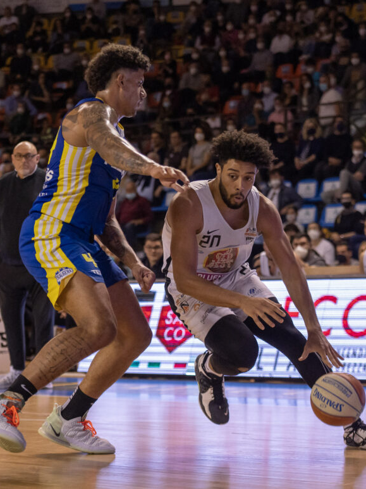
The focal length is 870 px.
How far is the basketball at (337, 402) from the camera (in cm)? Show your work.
Endpoints: (310, 399), (365, 399)
Physical size ≈ 26.5 cm
Size in the image = 365 - 310 = 55 px
Distance = focal length × physical size / size in the image = 870 × 26.5 / 55 = 419.2 cm
